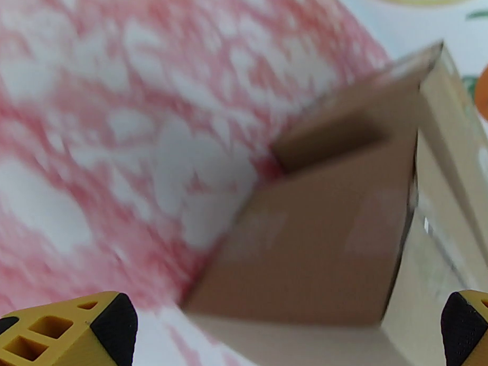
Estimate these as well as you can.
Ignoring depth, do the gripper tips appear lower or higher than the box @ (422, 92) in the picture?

lower

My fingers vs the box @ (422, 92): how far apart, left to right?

11.0 centimetres right

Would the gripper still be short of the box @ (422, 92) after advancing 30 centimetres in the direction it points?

no

